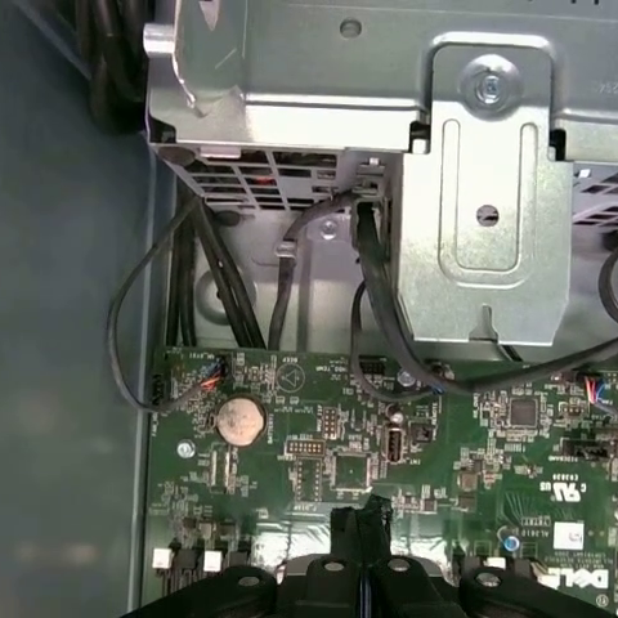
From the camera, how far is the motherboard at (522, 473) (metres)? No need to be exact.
Approx. 0.22 m.
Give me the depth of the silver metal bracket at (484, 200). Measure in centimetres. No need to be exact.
Approx. 14 cm.
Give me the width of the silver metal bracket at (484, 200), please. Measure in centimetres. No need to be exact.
Approx. 5 cm.
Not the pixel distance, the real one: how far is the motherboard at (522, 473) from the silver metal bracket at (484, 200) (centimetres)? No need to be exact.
Approx. 14 cm.
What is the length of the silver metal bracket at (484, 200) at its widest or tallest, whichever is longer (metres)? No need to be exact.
Approx. 0.08 m.
